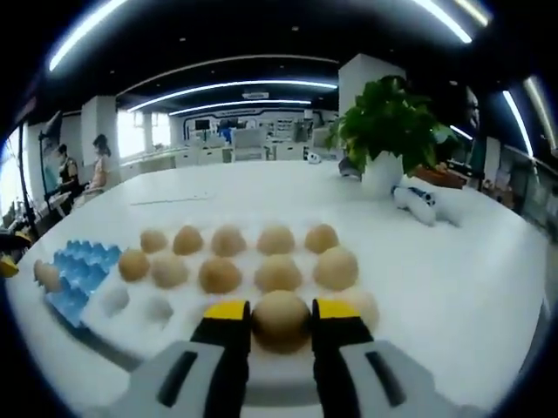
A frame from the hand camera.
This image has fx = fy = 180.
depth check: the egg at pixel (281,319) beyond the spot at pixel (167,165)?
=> No.
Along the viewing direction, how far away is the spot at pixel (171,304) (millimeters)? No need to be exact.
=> It's roughly 119 mm from the lens.
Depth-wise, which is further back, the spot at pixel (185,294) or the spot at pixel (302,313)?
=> The spot at pixel (185,294) is the more distant one.
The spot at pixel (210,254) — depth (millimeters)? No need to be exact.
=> It's about 182 mm away.
